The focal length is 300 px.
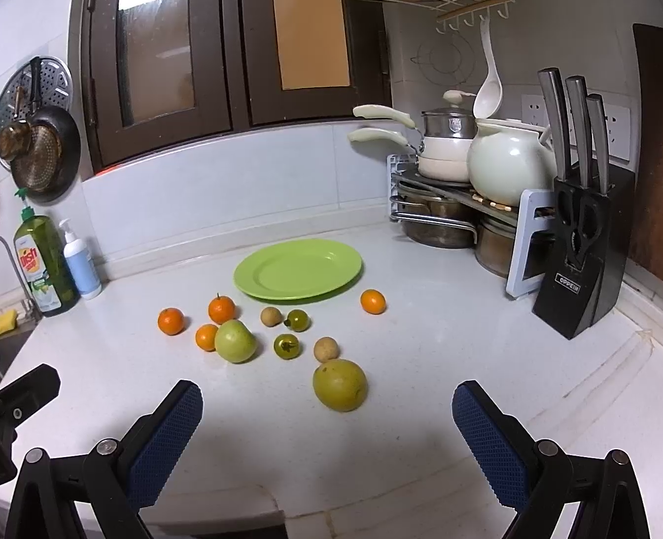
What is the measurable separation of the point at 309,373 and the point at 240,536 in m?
0.188

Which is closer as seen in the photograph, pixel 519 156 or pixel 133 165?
pixel 519 156

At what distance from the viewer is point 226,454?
0.225m

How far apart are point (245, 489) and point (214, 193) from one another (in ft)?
1.868

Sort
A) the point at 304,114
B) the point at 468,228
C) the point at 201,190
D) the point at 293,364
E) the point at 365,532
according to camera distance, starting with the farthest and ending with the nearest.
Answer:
1. the point at 304,114
2. the point at 201,190
3. the point at 468,228
4. the point at 293,364
5. the point at 365,532

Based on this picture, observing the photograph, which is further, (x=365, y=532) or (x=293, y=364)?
(x=293, y=364)

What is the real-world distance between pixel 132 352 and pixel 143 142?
486 millimetres

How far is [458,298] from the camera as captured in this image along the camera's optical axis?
42.2 centimetres

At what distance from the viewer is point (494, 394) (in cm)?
26.0

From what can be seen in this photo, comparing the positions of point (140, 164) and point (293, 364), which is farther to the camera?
point (140, 164)

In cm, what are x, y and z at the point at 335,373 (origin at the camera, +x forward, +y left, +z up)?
(25.6, -0.4, -9.1)

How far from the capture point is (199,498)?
0.595 feet

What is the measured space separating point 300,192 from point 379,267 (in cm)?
26.5

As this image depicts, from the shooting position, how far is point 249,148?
0.591 metres

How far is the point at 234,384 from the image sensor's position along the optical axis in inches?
12.01

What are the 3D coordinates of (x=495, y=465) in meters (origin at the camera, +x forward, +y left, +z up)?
(0.067, -0.049, -0.057)

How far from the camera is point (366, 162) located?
0.677 m

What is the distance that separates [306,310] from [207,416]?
0.206 metres

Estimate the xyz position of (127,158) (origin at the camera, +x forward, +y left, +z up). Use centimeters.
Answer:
(56.2, 47.5, 27.0)

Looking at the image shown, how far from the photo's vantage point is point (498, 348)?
0.320 m

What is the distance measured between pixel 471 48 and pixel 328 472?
75.1cm

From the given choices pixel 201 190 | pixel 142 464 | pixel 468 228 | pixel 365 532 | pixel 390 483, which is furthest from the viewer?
pixel 201 190

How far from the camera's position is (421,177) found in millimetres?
582
